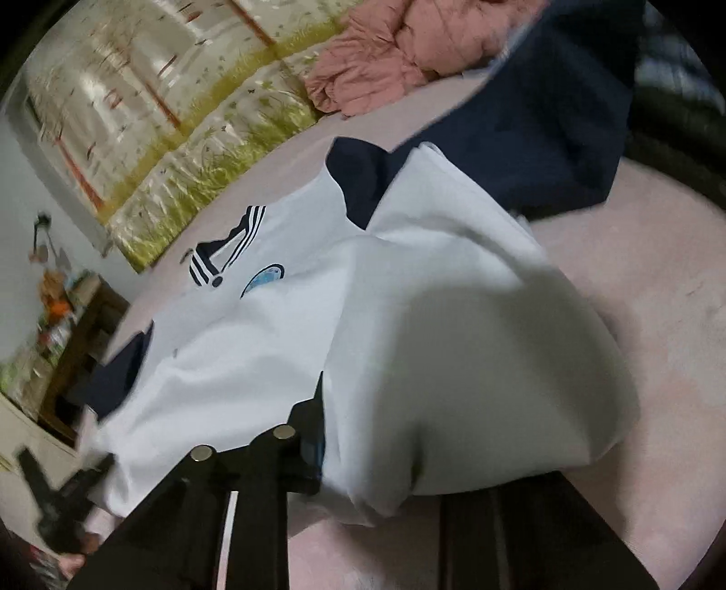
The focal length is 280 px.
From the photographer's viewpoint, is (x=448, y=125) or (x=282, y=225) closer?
(x=448, y=125)

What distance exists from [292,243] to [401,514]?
26.8 cm

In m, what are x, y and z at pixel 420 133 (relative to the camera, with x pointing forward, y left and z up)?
(0.262, -0.064, 0.191)

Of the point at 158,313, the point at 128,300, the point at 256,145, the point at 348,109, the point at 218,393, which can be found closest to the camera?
the point at 218,393

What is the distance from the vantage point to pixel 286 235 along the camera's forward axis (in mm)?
315

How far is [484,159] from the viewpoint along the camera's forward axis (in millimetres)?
178

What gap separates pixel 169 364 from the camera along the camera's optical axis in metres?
0.210

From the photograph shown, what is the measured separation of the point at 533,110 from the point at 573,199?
0.289 ft

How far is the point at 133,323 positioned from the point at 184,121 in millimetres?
833

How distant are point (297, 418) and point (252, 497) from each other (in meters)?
0.037

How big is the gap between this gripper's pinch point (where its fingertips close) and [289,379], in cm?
4.9

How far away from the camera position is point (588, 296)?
92mm

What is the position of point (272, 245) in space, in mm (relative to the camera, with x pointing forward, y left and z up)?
(318, 108, 73)

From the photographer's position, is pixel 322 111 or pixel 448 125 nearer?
pixel 448 125

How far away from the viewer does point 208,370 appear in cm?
18.6

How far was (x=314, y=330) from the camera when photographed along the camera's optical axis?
0.158 meters

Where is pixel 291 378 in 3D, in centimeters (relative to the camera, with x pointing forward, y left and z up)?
(15.2, 4.0, -4.1)

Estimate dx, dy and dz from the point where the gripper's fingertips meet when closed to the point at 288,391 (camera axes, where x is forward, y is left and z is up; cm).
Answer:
(1.9, 4.2, -1.2)

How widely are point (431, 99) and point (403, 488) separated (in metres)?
0.589

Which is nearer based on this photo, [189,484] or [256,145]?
[189,484]

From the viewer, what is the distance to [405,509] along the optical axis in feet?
0.273

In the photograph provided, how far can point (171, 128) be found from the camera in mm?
792

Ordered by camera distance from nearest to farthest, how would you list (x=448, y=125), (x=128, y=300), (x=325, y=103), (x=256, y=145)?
(x=448, y=125)
(x=325, y=103)
(x=256, y=145)
(x=128, y=300)

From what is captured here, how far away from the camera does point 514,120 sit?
6.63 inches

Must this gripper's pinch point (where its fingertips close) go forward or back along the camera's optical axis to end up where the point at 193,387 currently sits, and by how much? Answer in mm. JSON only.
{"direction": "forward", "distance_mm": 58}

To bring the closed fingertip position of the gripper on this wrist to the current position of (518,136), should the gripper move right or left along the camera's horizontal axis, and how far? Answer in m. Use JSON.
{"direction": "right", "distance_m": 0.121}

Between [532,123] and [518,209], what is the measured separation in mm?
87
